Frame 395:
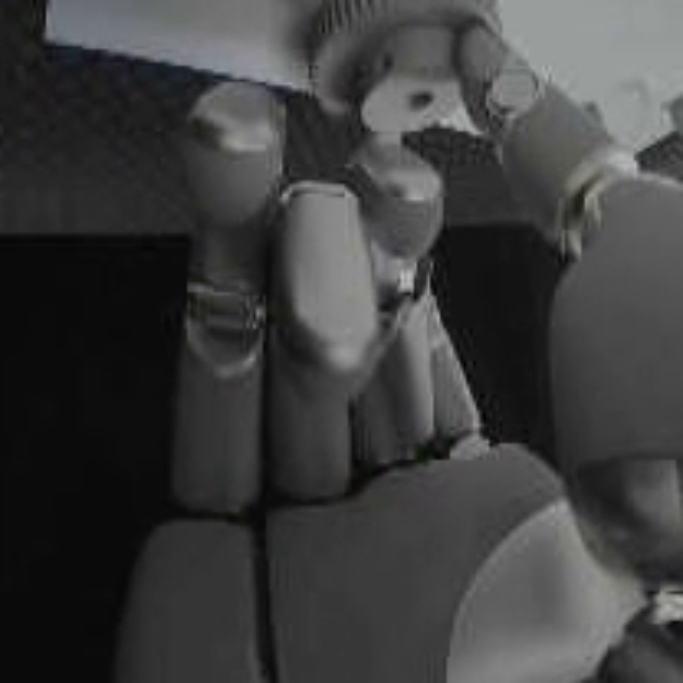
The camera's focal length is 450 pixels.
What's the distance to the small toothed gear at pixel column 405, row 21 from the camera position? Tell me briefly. About 101 mm.
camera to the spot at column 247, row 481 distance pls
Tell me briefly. Looks like 93 mm.
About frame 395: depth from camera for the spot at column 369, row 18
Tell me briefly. Its depth is about 97 mm.
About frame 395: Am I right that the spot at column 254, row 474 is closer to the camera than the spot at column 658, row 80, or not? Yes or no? yes
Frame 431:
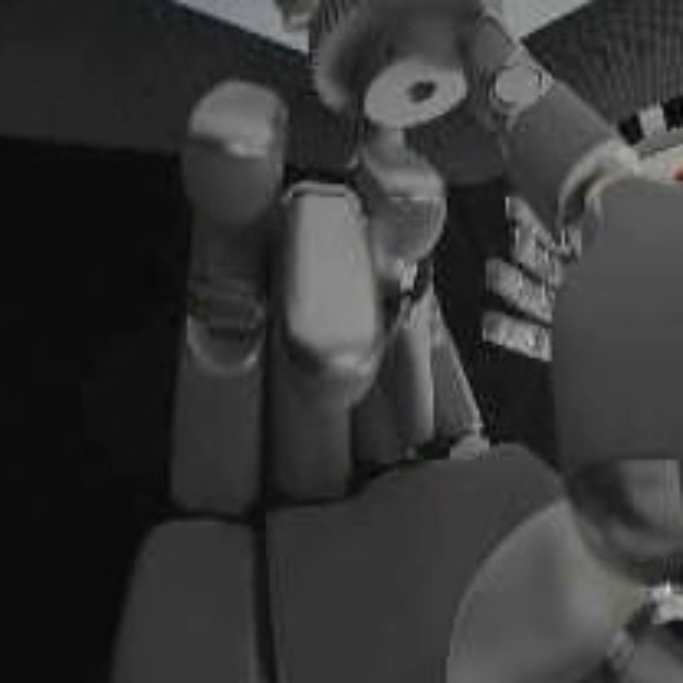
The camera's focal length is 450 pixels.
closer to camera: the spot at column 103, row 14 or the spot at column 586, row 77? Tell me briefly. The spot at column 103, row 14, I think.
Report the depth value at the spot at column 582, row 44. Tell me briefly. Looks like 263 mm.
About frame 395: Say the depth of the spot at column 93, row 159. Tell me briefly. Approximately 155 mm.
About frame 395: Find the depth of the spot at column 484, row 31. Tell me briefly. It's 96 mm away.
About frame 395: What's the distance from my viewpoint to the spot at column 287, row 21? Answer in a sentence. The camera is 109 mm from the spot at column 287, row 21.
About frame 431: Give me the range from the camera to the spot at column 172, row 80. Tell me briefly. Maybe 213 mm.
